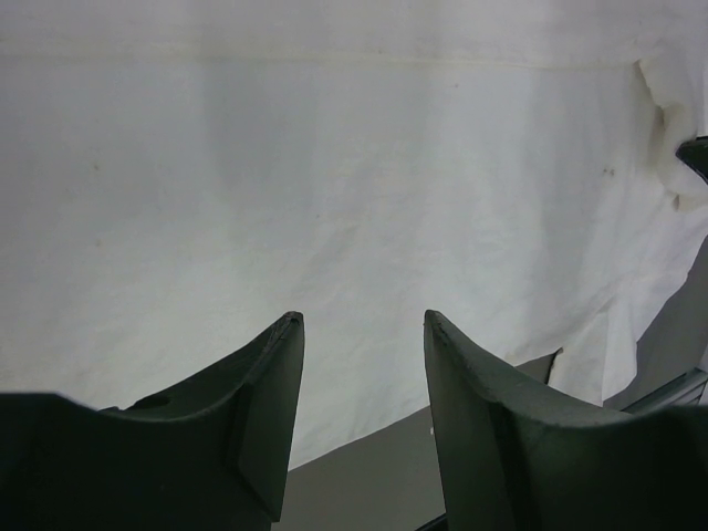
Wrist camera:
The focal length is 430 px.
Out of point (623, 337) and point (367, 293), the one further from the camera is point (623, 337).
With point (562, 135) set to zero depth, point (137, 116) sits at -0.134 m.
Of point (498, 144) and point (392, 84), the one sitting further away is point (498, 144).
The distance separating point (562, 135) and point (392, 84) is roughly 0.150 m.
